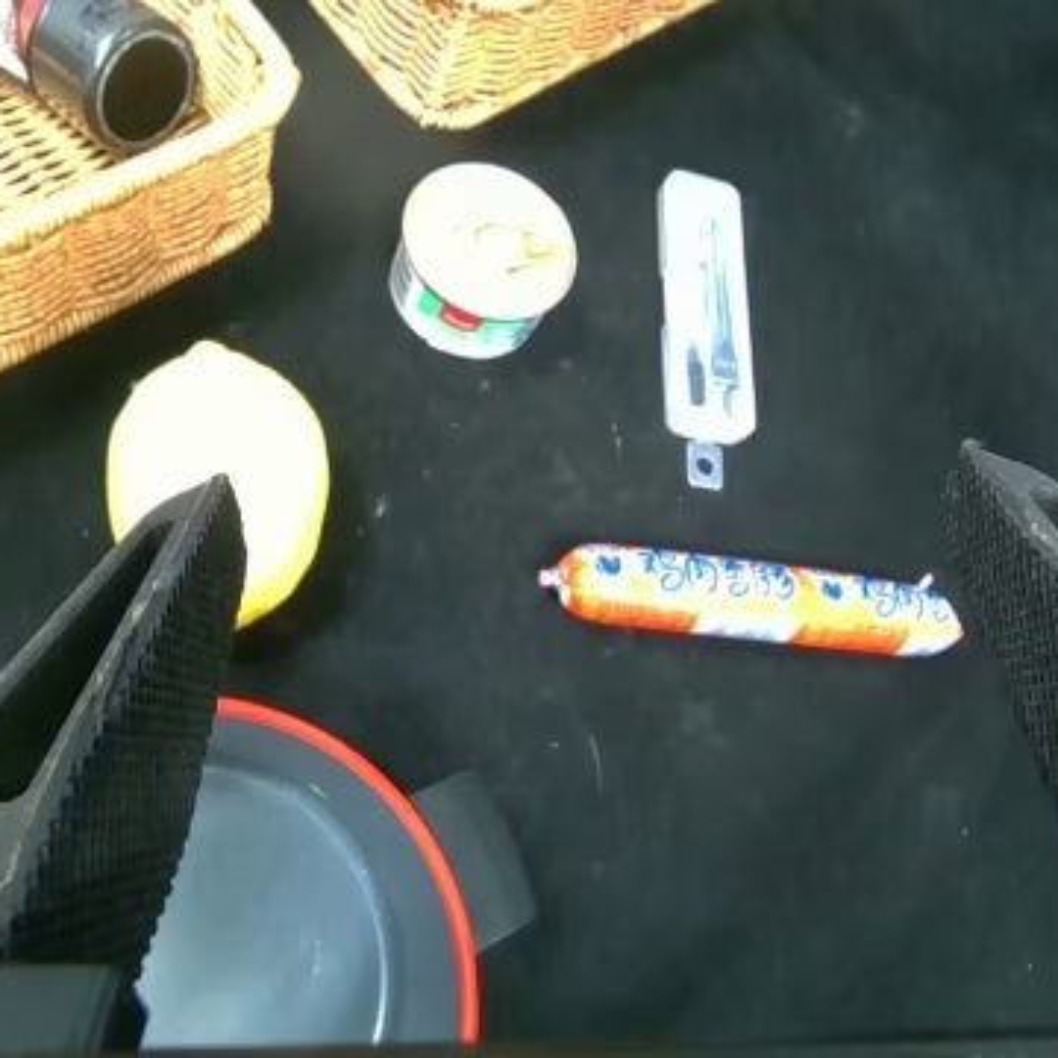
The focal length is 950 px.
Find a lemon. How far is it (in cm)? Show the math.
Position in the image: (218, 415)
Opposite edges: (127, 404), (317, 542)
Apparent size = sqrt((317 - 127)**2 + (542 - 404)**2) = 235 px
Physical size ~ 6.6 cm
Depth = focal length * physical size / apparent size = 950 * 6.6 / 235 = 26.7 cm
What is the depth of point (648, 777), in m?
0.331
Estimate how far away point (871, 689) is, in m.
0.373
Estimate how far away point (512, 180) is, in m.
0.358
